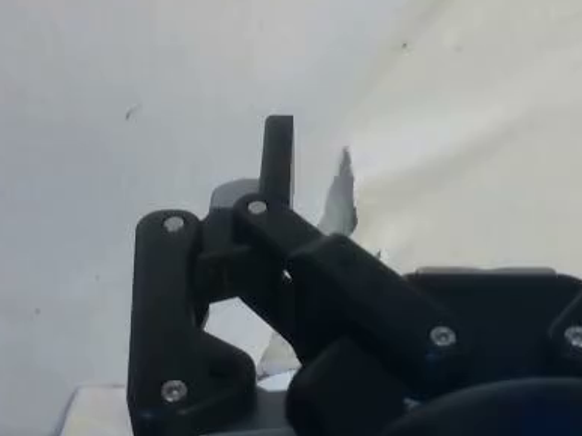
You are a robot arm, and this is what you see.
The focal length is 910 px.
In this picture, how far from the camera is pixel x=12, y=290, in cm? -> Estimated at 73 cm.
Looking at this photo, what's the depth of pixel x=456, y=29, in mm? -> About 598 mm.
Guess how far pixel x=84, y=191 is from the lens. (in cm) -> It's roughly 67 cm from the lens.
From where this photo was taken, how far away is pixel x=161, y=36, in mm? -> Pixel x=161, y=36 sits about 591 mm away.
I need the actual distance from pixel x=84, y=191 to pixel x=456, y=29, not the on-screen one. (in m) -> approx 0.29 m
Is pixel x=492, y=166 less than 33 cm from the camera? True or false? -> false
